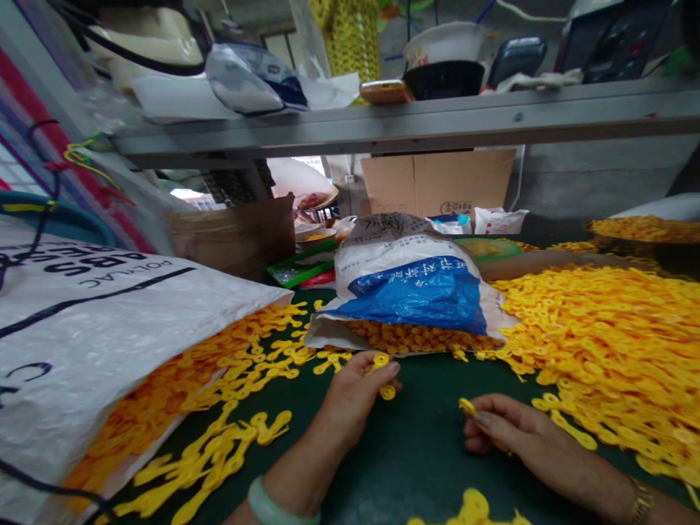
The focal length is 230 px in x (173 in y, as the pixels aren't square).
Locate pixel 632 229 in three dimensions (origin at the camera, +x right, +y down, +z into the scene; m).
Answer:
(0.929, -0.147, 0.592)

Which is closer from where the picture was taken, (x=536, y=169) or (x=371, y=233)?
(x=371, y=233)

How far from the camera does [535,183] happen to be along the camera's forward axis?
1799 millimetres

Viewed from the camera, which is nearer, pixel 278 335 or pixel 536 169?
pixel 278 335

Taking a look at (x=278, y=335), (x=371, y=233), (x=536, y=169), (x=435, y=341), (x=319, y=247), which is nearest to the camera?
(x=435, y=341)

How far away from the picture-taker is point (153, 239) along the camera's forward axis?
580mm

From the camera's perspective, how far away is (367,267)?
0.486m

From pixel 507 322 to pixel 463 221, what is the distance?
5.090 ft

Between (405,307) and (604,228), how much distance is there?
94.0 centimetres

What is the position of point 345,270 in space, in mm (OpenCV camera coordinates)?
(-7, 25, 539)

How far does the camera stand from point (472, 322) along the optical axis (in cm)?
33.9

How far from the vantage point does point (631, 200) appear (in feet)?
4.909

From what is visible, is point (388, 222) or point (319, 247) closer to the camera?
point (388, 222)

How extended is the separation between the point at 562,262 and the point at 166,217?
36.68 inches

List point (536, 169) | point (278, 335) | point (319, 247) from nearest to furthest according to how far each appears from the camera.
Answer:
1. point (278, 335)
2. point (319, 247)
3. point (536, 169)

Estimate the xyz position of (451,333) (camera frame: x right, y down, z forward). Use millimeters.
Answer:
(197, 184, 419)

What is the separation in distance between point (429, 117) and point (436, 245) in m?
0.271

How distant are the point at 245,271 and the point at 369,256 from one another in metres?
0.370

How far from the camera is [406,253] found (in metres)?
0.451

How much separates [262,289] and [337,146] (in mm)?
513

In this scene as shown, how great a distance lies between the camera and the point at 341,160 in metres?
2.313

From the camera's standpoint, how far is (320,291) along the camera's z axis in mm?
692

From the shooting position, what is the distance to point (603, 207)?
5.209ft
